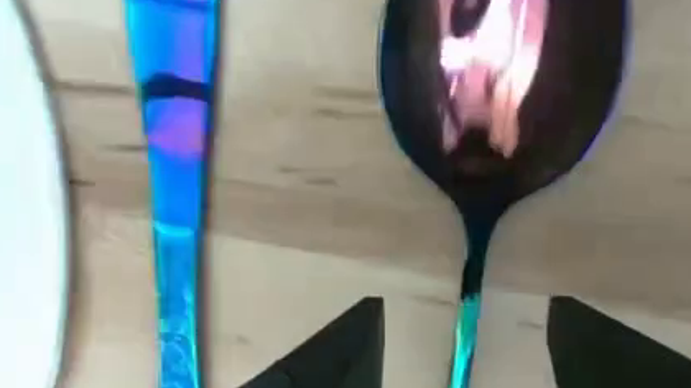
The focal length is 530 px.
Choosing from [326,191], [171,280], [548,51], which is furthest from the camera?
[171,280]

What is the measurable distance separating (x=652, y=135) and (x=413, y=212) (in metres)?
0.051

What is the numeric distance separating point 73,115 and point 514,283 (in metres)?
0.108

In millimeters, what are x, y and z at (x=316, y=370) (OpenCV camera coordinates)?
(-4, 24, 71)

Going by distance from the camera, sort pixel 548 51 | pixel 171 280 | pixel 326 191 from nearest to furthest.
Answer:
pixel 548 51
pixel 326 191
pixel 171 280

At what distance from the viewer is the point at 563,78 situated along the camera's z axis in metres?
0.100

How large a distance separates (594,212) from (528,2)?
0.045 metres

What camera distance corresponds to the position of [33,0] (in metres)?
0.123

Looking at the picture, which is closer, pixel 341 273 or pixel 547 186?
pixel 547 186

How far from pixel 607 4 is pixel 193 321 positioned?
12.3cm

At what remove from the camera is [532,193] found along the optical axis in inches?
4.30

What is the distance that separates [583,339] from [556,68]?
51 millimetres

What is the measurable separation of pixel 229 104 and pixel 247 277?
4.3cm

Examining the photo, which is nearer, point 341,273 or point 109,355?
point 341,273

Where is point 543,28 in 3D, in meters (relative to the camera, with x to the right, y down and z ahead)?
(0.037, -0.031, 0.098)

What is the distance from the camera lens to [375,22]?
106 millimetres

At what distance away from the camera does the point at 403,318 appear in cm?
12.8

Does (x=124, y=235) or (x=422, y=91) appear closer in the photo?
(x=422, y=91)

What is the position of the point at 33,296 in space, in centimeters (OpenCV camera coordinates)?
(-8.2, 2.8, 15.2)

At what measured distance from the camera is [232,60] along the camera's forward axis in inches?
4.59

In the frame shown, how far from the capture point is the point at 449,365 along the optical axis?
0.130 metres

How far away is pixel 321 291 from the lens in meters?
0.132

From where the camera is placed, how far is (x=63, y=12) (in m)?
0.122
